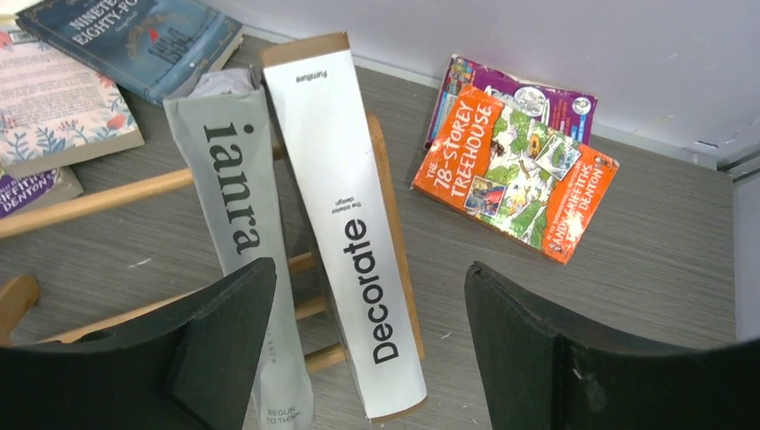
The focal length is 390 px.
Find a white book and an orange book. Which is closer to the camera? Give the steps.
White book: at (309, 72), depth ≈ 18.0 cm
Orange book: at (505, 169), depth ≈ 43.9 cm
Compare the depths: 18.0 < 43.9
Closer: white book
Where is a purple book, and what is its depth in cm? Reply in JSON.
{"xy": [563, 107], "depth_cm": 49.1}
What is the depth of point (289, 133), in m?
0.183
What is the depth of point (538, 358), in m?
0.083
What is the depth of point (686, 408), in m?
0.049
